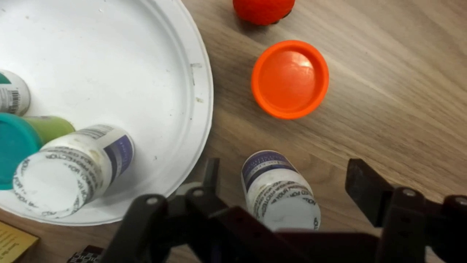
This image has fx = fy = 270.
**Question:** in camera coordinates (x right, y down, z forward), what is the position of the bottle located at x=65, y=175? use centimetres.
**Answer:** (-9.4, 2.4, 14.9)

